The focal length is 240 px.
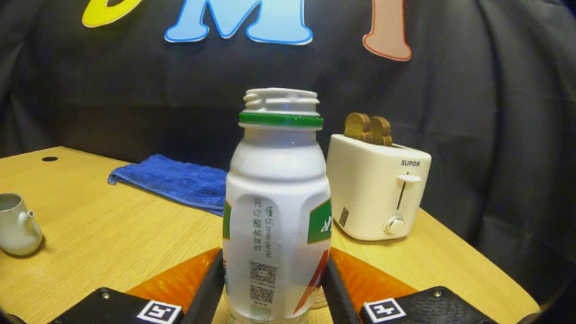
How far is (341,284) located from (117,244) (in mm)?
274

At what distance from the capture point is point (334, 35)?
0.46m

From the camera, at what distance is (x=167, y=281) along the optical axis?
0.283 ft

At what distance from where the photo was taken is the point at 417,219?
0.42 meters

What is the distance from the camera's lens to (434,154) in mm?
535

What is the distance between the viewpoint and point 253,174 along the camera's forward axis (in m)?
0.09

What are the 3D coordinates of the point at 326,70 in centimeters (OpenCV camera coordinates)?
(9.3, -23.6, 48.3)

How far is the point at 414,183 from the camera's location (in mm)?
295

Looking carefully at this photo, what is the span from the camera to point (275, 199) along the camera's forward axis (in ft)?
0.28

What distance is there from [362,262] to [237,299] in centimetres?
7.4

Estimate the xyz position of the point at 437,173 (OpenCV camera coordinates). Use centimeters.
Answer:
(41.9, 4.0, 54.0)

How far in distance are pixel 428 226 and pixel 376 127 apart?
25.8 cm

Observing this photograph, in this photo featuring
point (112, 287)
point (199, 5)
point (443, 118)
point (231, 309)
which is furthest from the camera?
point (443, 118)

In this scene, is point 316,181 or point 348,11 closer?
point 316,181

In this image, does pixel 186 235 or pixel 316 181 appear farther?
pixel 186 235

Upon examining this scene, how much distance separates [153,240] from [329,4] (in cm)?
66.4

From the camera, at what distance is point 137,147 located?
516 mm

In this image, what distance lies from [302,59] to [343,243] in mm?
433

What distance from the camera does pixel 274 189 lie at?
8.6cm

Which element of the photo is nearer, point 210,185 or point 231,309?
point 231,309

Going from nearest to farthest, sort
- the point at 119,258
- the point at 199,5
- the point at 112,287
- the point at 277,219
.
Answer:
the point at 277,219 < the point at 112,287 < the point at 119,258 < the point at 199,5

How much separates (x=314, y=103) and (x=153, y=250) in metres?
0.27

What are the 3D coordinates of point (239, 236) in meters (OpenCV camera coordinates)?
(-0.020, 0.037, 0.092)
